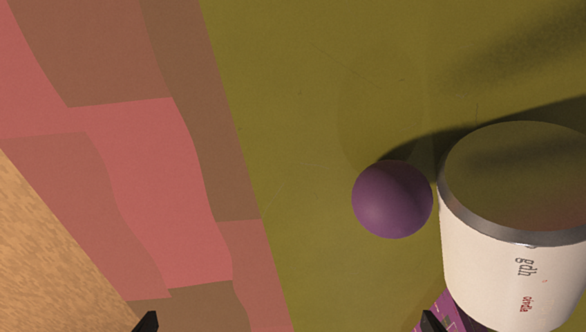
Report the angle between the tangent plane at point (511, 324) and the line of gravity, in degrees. 64°.
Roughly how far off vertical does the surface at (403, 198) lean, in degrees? 40°.
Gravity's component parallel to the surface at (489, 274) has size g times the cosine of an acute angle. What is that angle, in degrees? 44°.
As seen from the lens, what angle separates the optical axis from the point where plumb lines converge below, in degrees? 43°.
